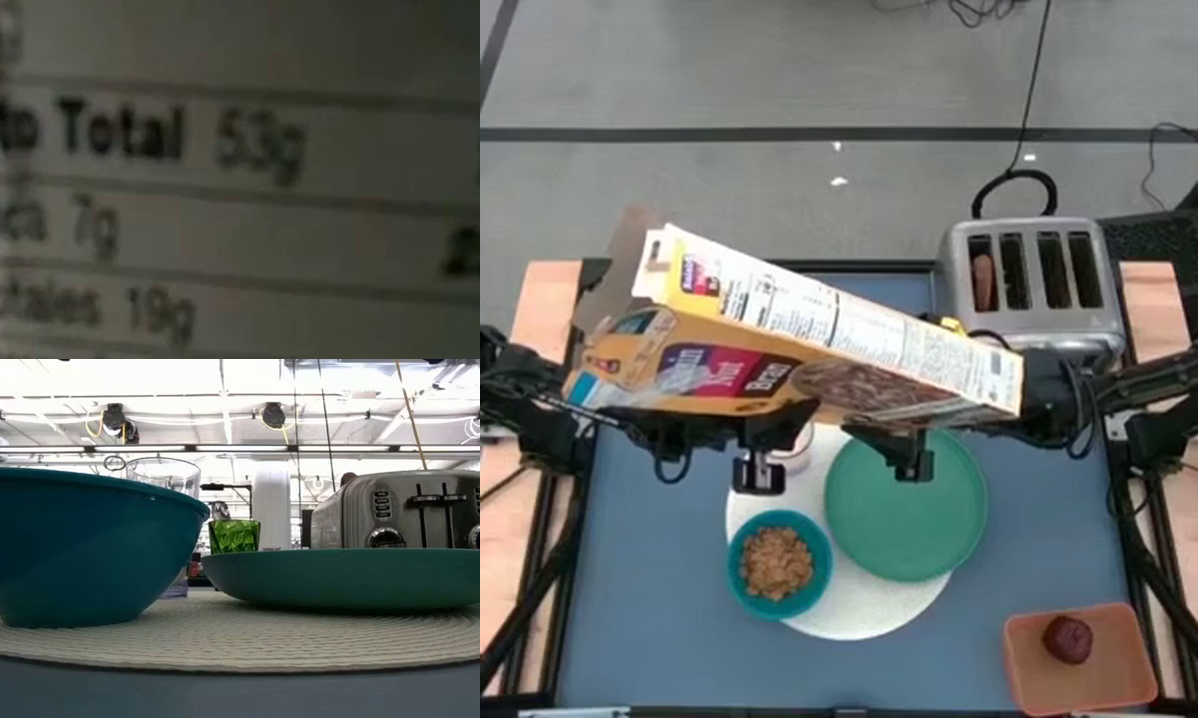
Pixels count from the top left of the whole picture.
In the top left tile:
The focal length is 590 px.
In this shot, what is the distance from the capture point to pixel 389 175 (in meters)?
0.045

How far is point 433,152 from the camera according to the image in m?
0.044

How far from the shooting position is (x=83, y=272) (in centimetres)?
4.6

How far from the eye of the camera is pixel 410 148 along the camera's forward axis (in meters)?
0.044

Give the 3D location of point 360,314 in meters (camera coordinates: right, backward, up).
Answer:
(0.009, -0.047, -0.010)

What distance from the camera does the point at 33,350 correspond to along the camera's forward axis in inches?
1.83

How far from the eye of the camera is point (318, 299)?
4.7 centimetres

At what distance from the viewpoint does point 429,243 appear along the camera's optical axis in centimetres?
4.6

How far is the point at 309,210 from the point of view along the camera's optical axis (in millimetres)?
45

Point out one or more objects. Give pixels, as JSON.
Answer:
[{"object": "nutrition panel", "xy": [298, 175]}]
